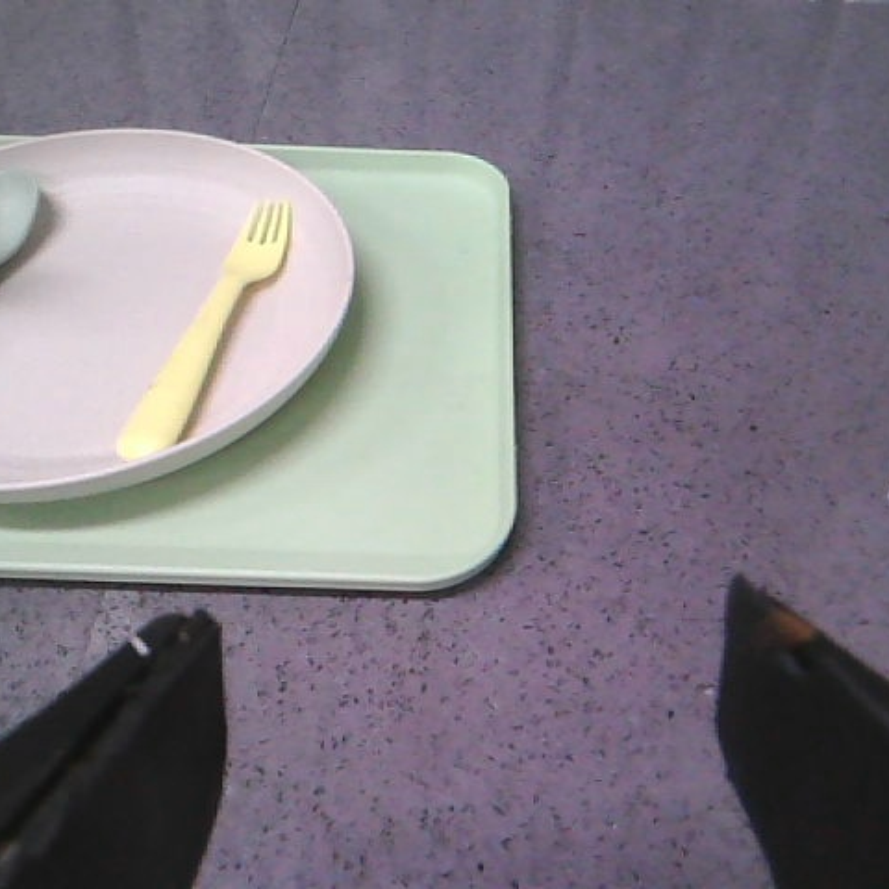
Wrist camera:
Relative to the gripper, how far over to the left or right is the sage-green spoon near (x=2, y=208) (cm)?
left 21
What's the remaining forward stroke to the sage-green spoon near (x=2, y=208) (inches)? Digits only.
13
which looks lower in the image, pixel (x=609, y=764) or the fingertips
pixel (x=609, y=764)
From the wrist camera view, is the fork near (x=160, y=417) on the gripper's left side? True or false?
true
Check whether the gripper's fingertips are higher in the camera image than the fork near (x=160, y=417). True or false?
false
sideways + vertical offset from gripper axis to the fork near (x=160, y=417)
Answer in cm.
left 11, down 5
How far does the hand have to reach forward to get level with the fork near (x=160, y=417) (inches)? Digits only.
9
